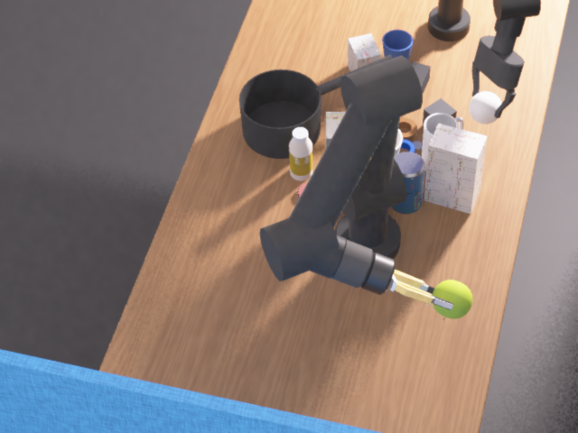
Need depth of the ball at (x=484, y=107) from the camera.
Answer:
284 cm
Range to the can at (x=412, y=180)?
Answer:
273 cm
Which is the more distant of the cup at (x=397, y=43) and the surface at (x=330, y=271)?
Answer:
The cup at (x=397, y=43)
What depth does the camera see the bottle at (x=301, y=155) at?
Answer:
282 cm
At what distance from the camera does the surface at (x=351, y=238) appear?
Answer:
273 cm
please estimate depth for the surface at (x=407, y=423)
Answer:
251 cm
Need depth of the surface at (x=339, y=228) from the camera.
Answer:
275 cm
